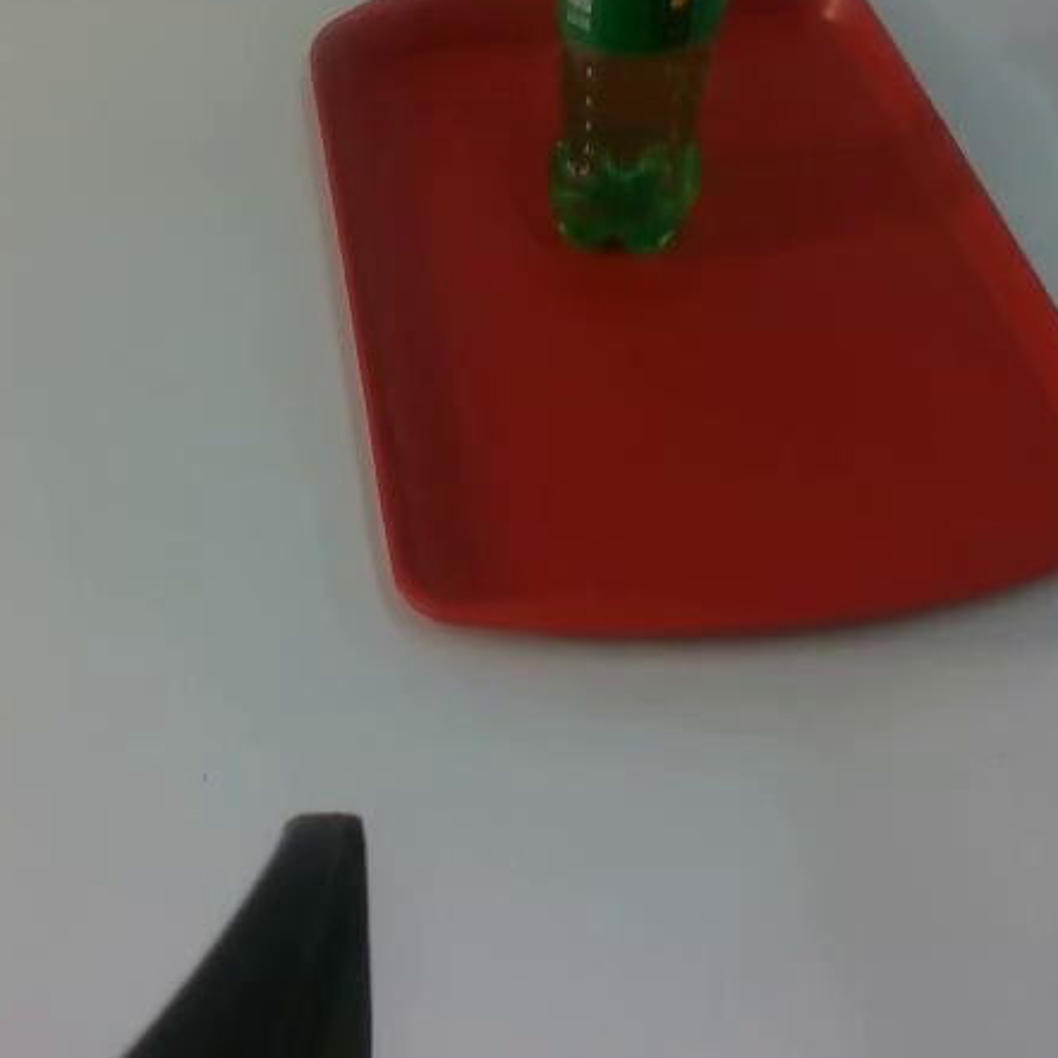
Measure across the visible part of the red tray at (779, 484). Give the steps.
Actual size: about 25.8 cm
Edge pixels: (355, 338), (1012, 234)
Size in the image = sqrt((1012 - 355)^2 + (338 - 234)^2) = 665 px
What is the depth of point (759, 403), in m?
0.530
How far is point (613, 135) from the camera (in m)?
0.545
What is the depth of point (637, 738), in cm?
44.7
